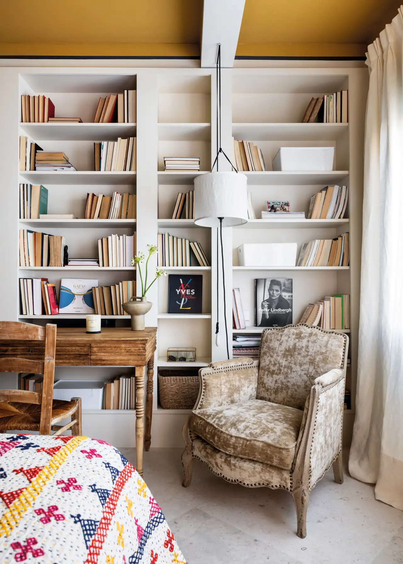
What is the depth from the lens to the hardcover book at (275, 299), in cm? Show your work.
Opposite edges: (272, 278), (272, 327)
Real size across the line of sight ≈ 37.2 cm
Apparent size = 327 - 278 = 49 px
Focal length ≈ 370 px
Depth = focal length × real size / apparent size = 370 × 37.2 / 49 = 280.9 cm
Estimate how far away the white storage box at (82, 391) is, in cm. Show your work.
Opposite edges: (53, 394), (103, 395)
Real size across the line of sight ≈ 34.6 cm
Apparent size = √((103 - 53)² + (395 - 394)²) = 50 px
Depth = focal length × real size / apparent size = 370 × 34.6 / 50 = 256.0 cm
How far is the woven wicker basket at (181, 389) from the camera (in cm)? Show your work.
Opposite edges: (157, 387), (199, 387)
Real size across the line of sight ≈ 29.1 cm
Apparent size = 199 - 157 = 42 px
Depth = focal length × real size / apparent size = 370 × 29.1 / 42 = 256.4 cm
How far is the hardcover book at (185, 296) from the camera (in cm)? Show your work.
Opposite edges: (183, 274), (183, 312)
Real size across the line of sight ≈ 29.2 cm
Apparent size = 312 - 274 = 38 px
Depth = focal length × real size / apparent size = 370 × 29.2 / 38 = 284.3 cm
